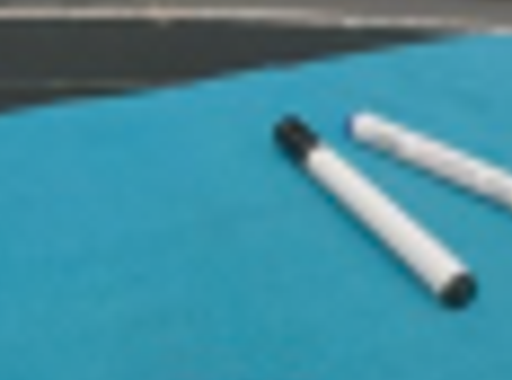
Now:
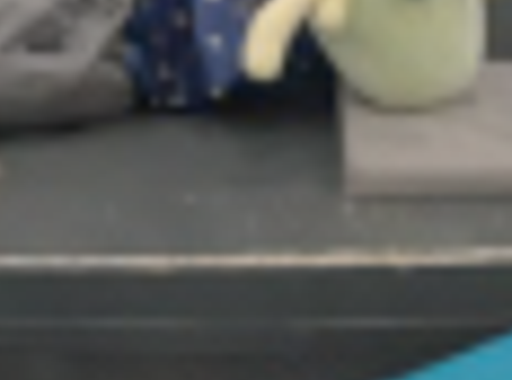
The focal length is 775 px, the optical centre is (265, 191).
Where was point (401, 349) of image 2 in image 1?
hidden
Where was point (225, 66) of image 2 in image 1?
out of view
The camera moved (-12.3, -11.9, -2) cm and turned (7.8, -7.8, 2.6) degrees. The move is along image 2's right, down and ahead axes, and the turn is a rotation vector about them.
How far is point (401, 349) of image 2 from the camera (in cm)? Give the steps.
Match in image 1: hidden, so can't triangulate
Depth by eye ≈ 69.7 cm
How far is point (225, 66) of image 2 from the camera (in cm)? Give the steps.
Match in image 1: out of view, so can't triangulate
Depth by eye ≈ 99.8 cm
